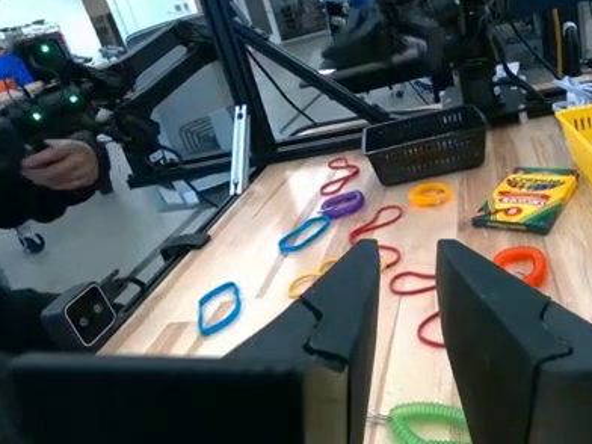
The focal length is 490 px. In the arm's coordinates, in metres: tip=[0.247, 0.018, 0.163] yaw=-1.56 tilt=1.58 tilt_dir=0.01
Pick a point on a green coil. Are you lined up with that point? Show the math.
Green coil: pixel (426, 413)
Where the gripper would land, going straight down: below the picture
Error right in the picture: about -0.016 m
Error up in the picture: about 0.129 m
Picture right, in the arm's axes = (cos(yaw), sin(yaw)) = (cos(-1.56), sin(-1.56)) = (0.011, -1.000)
Picture up, in the arm's axes = (-sin(yaw), cos(yaw)) = (1.000, 0.011)
Move = error right * picture right + error up * picture up = -0.016 * (0.011, -1.000) + 0.129 * (1.000, 0.011) = (0.129, 0.017) m
Goal = tip + move = (0.247, 0.018) + (0.129, 0.017) = (0.376, 0.035) m
Distance to move = sqrt(0.129^2 + 0.017^2) = 0.130 m
Lined up (within 0.02 m)? 0.130 >= 0.02, so no
